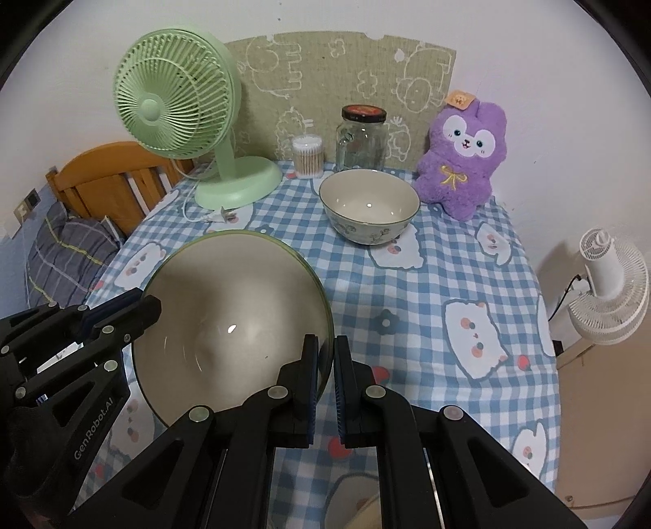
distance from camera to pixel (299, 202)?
39.4 cm
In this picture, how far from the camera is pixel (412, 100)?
33.8 cm
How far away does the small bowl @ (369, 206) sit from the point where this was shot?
33.4 cm
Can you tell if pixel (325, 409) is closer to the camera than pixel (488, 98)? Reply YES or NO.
YES
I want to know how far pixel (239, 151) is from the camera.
48.4 cm
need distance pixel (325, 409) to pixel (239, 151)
52.4 cm
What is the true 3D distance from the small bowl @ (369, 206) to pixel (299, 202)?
12.2 cm
